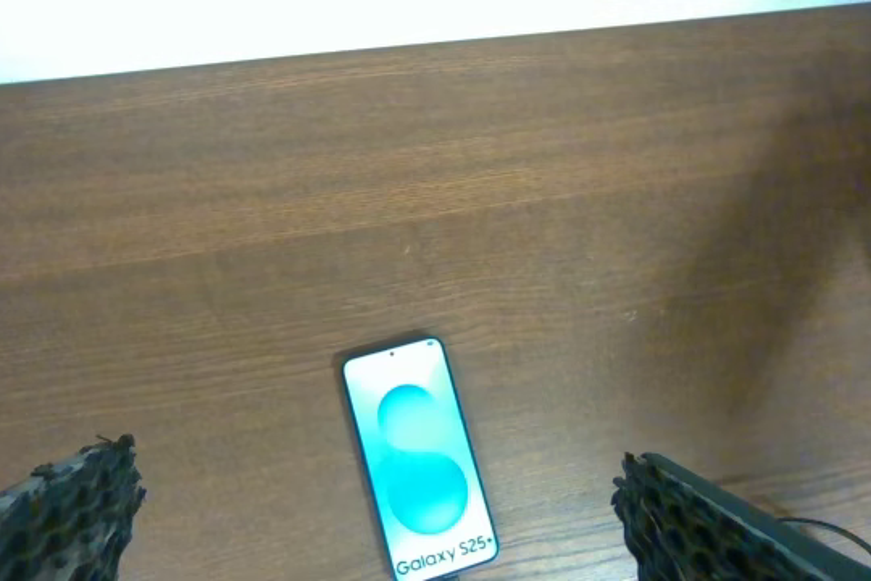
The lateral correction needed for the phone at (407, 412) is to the right.
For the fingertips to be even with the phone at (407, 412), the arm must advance 222 millimetres.
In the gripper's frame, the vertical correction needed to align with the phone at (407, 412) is 165 millimetres down.
